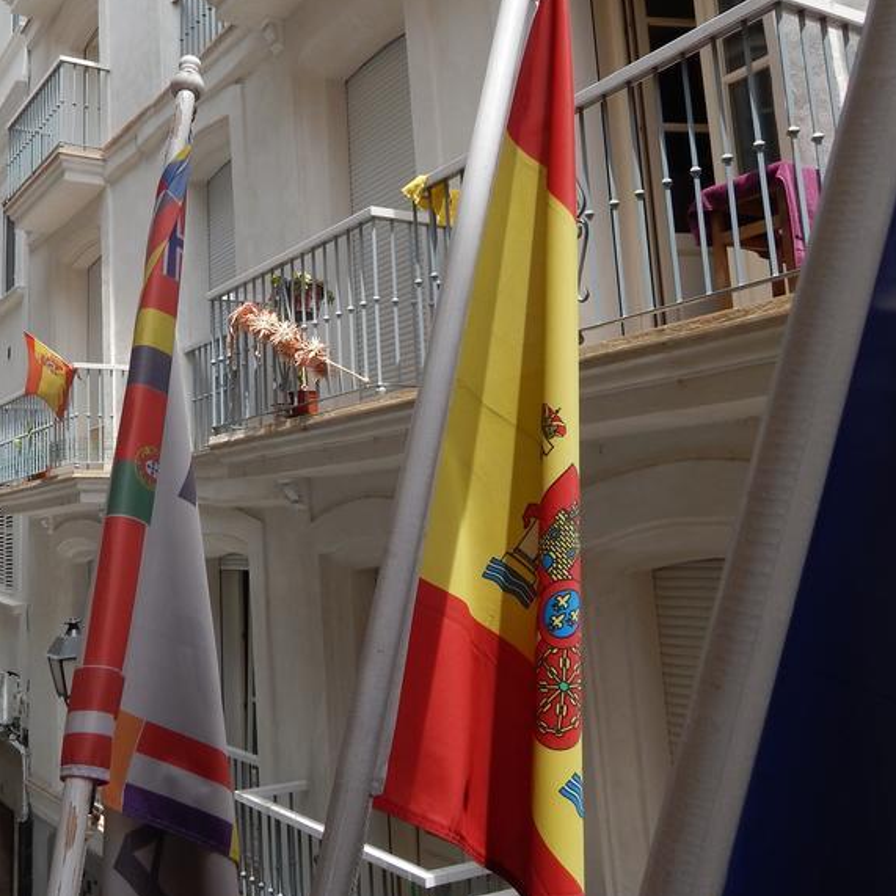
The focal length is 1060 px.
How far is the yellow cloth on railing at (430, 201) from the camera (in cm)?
514.5
